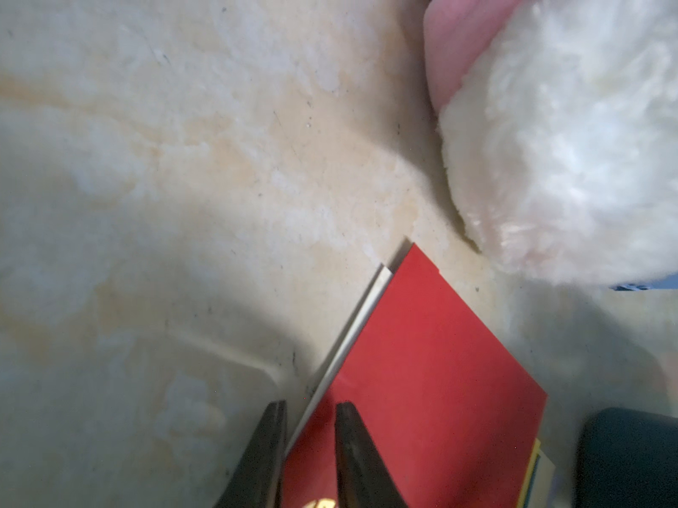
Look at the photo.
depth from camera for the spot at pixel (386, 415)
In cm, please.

11 cm.

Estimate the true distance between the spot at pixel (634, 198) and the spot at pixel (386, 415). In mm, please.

99 mm.

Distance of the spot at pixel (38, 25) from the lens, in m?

0.07 m.

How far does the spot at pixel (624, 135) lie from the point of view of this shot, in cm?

8 cm.

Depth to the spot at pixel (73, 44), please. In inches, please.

3 in.

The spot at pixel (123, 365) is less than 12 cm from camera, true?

Yes.

